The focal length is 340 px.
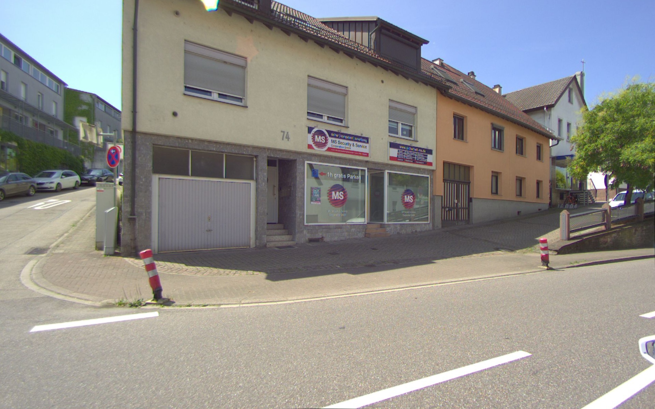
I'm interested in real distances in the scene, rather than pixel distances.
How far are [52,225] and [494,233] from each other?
18.0 m

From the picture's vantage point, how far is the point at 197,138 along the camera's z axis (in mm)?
9766

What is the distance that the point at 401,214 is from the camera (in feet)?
49.4

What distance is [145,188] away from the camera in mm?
8994

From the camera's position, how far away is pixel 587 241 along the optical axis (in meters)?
13.4

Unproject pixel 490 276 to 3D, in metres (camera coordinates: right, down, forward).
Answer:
(3.81, 1.58, 7.97)

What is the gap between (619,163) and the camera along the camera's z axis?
1542cm

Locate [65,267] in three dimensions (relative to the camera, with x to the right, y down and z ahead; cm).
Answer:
(-567, 125, 720)

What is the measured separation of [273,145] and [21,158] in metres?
25.5

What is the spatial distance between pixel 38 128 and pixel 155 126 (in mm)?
32237

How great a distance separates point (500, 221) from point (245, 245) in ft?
46.7

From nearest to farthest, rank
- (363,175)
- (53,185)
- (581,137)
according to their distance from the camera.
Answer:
(363,175) < (581,137) < (53,185)

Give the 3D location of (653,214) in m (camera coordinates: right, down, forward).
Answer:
(16.18, 0.38, 16.78)

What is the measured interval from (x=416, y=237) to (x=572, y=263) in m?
5.10

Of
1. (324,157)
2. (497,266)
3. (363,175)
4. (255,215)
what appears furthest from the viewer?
(363,175)

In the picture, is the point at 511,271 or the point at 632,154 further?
the point at 632,154

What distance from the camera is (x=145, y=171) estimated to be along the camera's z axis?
29.5ft

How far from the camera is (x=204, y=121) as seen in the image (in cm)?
976

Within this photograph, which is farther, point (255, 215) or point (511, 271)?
point (255, 215)

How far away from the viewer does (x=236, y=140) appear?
1043 centimetres

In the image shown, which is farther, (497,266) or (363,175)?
(363,175)

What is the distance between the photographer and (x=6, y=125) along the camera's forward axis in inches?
1052

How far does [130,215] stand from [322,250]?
5.32 meters
